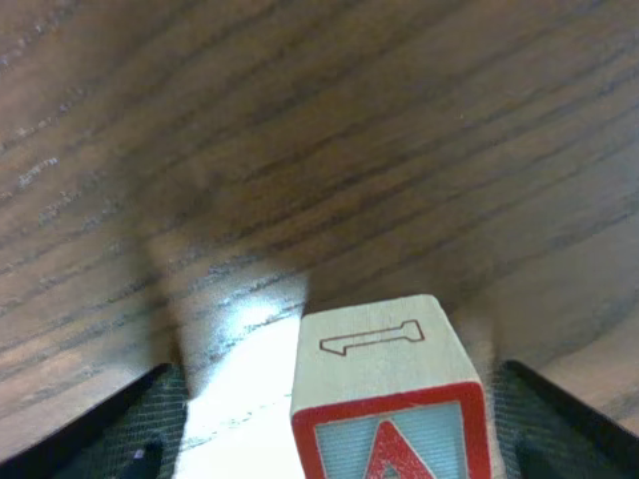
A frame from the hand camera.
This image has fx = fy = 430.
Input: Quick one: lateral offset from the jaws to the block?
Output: Right: 0.9 centimeters
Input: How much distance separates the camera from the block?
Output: 6.4 centimeters
